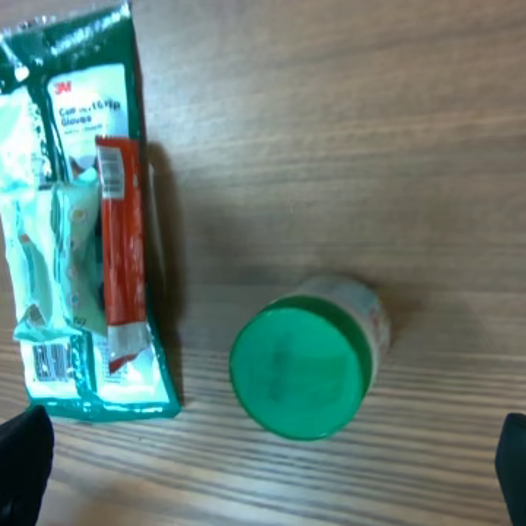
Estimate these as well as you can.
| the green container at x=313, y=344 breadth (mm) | 63 |
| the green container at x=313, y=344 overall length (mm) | 93 |
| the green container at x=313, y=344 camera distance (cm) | 21 |
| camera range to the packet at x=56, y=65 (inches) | 13 |
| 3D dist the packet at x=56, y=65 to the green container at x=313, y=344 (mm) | 268 |
